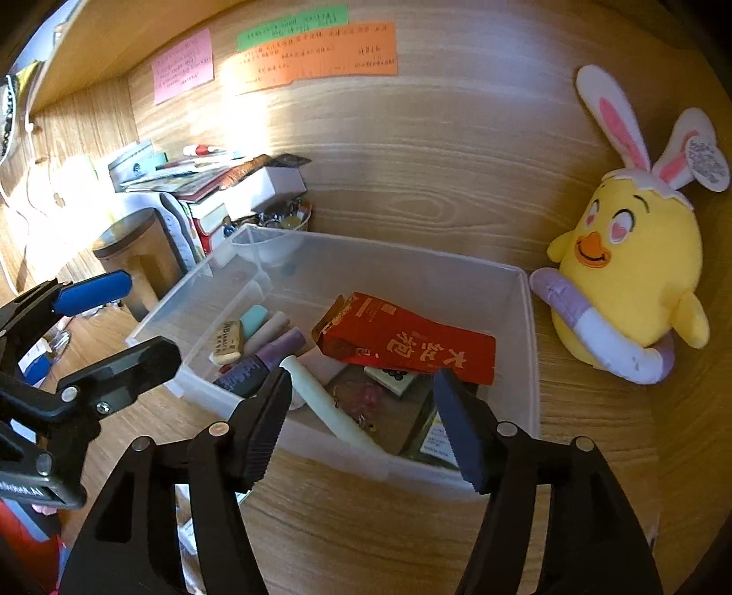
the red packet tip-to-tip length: 13.5 centimetres.
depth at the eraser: 21.0 centimetres.
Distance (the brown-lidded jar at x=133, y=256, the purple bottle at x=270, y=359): 18.4 centimetres.
